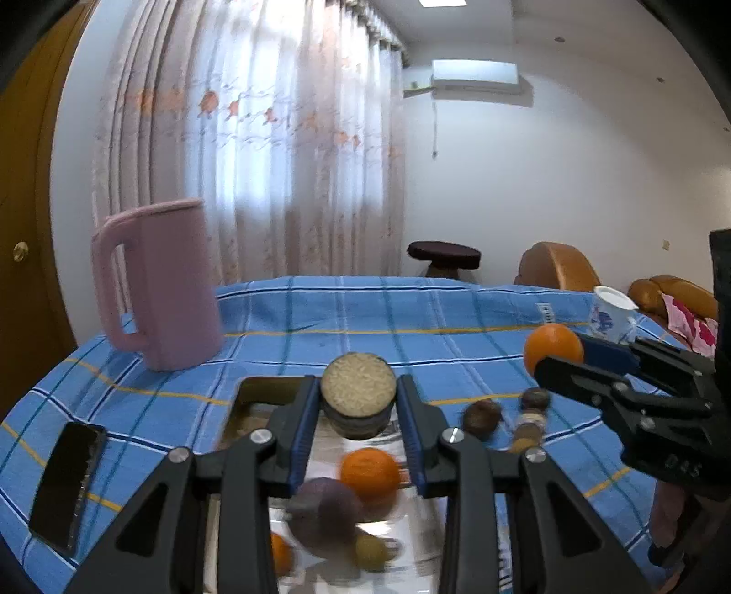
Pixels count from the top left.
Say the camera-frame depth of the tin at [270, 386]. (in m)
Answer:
Maybe 0.252 m.
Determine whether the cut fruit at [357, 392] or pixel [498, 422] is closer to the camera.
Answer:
It's the cut fruit at [357, 392].
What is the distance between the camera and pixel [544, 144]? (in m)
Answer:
1.751 m from the camera.
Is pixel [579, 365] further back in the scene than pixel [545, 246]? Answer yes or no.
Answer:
No
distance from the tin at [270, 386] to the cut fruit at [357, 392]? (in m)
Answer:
About 0.165 m.
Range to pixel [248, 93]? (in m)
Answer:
Roughly 0.884 m from the viewpoint.
